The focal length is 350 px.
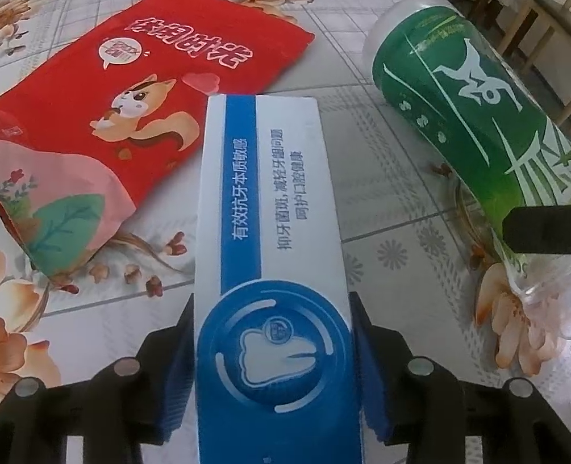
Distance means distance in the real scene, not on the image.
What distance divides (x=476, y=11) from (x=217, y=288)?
1543 mm

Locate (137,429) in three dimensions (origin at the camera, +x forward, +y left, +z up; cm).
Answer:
(6.2, 3.1, -4.3)

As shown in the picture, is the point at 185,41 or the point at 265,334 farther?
the point at 185,41

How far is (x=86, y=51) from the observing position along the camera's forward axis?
0.586ft

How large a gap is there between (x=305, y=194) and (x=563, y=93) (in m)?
1.73

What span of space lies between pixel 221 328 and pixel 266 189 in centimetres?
4.8

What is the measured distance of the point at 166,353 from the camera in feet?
0.27

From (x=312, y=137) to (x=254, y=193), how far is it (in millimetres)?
35

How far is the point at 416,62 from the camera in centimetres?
14.9

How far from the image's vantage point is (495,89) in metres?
0.13

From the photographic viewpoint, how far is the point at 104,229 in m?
0.13

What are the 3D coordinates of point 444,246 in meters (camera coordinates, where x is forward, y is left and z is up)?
(0.161, -0.079, -0.008)

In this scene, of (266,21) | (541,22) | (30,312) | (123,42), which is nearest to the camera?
(30,312)

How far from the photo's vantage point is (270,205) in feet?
0.37

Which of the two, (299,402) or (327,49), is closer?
(299,402)

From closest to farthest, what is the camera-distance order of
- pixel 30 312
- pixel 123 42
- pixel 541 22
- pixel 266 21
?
pixel 30 312
pixel 123 42
pixel 266 21
pixel 541 22

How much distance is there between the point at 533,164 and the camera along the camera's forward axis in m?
0.12

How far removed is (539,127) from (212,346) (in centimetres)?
15.8

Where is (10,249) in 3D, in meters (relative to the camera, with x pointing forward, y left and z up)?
(0.124, 0.126, -0.010)

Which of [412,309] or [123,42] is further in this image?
[123,42]

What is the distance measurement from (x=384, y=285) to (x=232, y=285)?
75 mm

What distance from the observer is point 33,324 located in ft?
0.37

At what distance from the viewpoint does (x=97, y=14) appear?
209 millimetres
